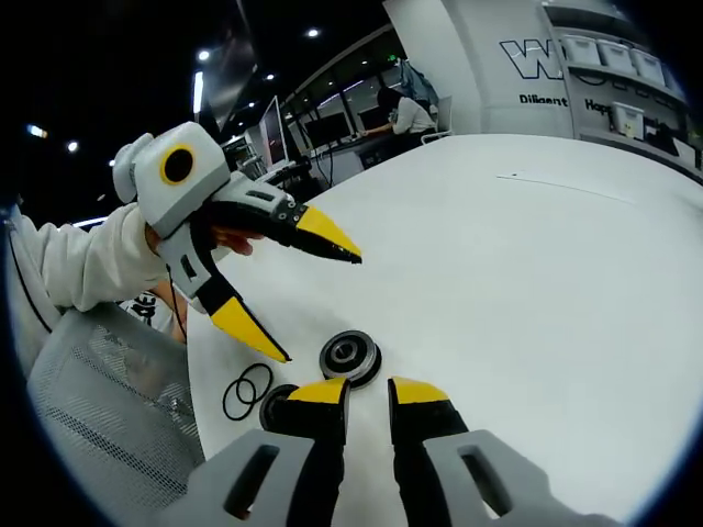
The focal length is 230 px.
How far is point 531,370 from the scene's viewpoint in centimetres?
10.6

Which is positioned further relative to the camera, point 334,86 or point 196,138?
point 334,86

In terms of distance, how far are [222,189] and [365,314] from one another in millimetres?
159

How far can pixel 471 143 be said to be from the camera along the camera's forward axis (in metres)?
0.659

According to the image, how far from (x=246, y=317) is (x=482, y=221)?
0.267 metres

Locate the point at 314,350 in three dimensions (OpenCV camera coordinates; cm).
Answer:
(-3.9, 6.7, 18.4)

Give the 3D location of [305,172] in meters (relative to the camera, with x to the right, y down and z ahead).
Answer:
(-0.207, -0.362, 0.797)

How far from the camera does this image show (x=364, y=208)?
41.8 cm

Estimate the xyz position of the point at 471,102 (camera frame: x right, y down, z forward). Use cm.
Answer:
(106.7, -162.7, 163.8)

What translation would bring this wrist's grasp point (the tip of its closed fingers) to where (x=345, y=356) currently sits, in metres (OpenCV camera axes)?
(-0.015, -0.004, 0.023)

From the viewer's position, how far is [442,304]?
0.586 ft

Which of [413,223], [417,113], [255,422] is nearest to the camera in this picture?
[255,422]

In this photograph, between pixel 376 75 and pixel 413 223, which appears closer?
pixel 413 223

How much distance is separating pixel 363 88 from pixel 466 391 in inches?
163.37

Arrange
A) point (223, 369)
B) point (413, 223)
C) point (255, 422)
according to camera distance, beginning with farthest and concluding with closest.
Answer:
point (413, 223), point (223, 369), point (255, 422)

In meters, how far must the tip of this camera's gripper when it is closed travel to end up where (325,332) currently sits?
0.081

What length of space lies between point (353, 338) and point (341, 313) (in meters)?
0.056

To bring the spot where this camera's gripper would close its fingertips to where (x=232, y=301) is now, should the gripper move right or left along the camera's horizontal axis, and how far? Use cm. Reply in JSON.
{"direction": "left", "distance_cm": 7.7}

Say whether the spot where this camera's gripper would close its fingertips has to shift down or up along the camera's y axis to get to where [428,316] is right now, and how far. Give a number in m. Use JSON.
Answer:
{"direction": "up", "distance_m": 0.025}

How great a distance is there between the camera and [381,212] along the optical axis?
1.221 feet

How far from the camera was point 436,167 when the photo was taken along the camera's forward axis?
501mm

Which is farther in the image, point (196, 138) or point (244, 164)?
point (244, 164)

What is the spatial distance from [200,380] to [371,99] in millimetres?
4042

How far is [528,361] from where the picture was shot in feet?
0.364

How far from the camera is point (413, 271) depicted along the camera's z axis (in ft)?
0.736

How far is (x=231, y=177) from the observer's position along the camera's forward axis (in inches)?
6.20

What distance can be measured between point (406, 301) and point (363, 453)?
0.127m
